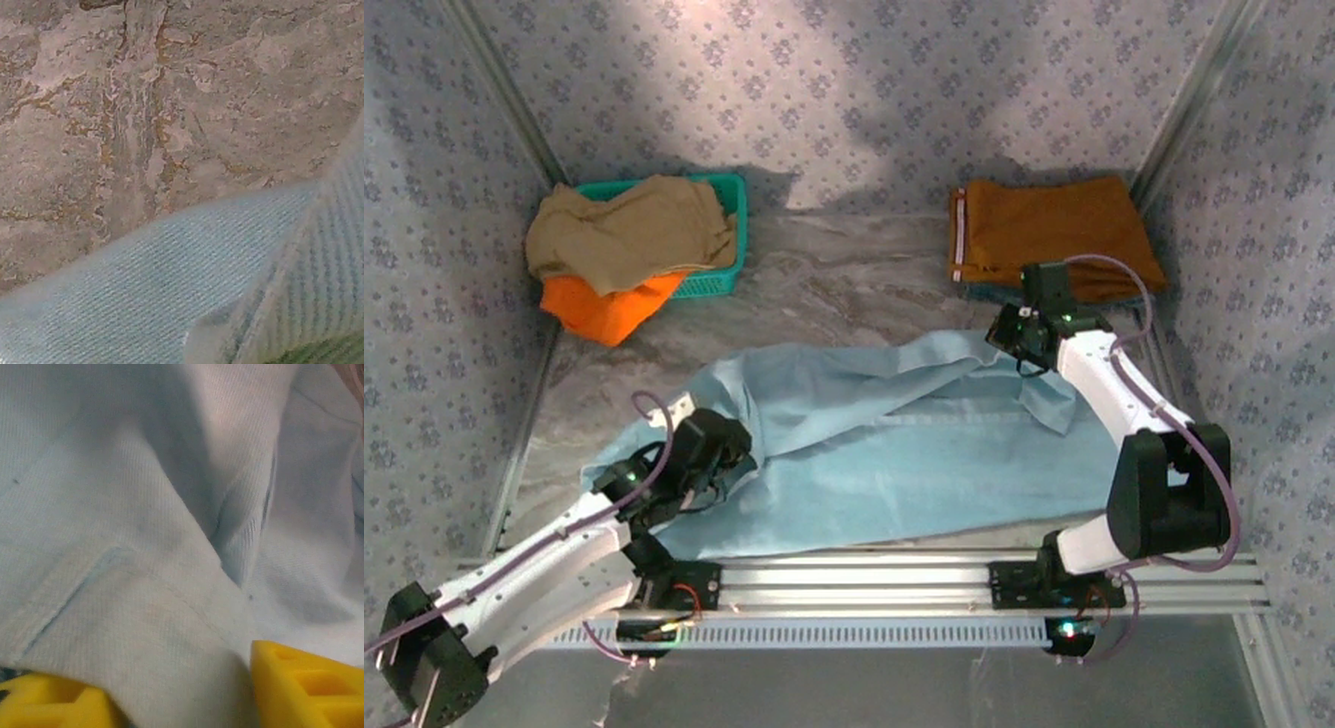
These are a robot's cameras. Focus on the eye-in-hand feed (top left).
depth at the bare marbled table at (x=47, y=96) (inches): 10
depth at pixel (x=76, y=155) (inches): 10
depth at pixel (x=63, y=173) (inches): 10
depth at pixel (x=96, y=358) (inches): 6
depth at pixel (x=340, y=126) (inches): 8
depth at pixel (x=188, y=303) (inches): 5
